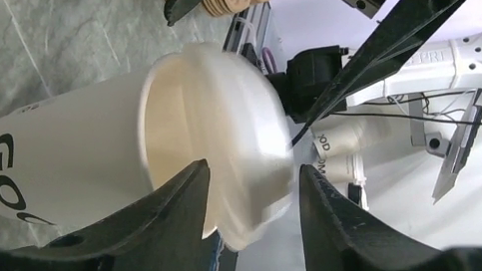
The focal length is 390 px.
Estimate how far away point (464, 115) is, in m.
0.788
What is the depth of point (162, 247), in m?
0.091
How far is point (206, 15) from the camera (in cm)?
48.7
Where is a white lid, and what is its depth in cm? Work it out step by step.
Location: (237, 122)
Opposite edges: (223, 52), (260, 236)
Span in pixels = sqrt((260 - 223)**2 + (236 - 52)**2) = 188 px
True span ~ 7.8 cm
Depth = focal length * true span / span in pixels = 390 * 7.8 / 188 = 16.2 cm
